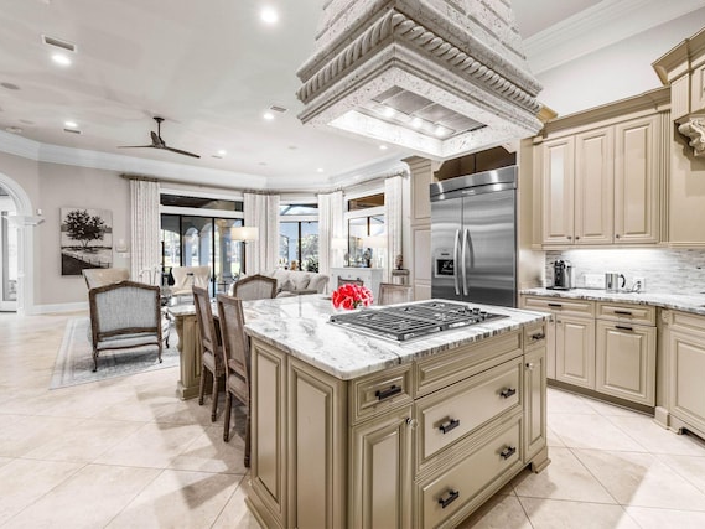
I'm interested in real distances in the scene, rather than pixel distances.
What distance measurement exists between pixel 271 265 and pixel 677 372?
8280 mm

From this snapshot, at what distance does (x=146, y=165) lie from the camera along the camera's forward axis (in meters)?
7.93

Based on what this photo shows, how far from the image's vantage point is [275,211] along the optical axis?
9426mm

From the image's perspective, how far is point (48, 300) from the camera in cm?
703

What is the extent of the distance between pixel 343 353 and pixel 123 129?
6.51m

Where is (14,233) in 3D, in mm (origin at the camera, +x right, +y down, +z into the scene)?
(-7295, -666, 7432)

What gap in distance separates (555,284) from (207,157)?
23.3 ft

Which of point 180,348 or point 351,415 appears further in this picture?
point 180,348

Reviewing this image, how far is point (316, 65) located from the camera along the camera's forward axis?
1393 mm

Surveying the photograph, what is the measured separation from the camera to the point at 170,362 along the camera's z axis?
160 inches

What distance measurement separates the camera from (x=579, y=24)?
3266mm

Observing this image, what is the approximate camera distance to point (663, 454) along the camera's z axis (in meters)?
2.20

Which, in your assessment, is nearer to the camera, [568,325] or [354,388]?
[354,388]

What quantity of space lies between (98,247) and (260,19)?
6590 millimetres

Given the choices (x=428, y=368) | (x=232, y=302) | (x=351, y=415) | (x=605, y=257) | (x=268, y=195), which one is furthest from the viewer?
(x=268, y=195)

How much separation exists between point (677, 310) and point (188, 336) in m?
3.74

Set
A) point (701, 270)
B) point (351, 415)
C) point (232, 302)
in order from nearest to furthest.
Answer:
point (351, 415), point (232, 302), point (701, 270)

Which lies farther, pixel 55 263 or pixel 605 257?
pixel 55 263

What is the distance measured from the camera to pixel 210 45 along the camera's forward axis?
3521 millimetres

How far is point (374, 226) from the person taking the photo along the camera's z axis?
812cm

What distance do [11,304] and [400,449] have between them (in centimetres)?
974

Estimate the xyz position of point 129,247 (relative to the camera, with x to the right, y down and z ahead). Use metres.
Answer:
(-5.03, -0.39, 7.76)

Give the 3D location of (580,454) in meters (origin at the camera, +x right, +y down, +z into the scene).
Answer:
(1.45, 1.21, 2.19)
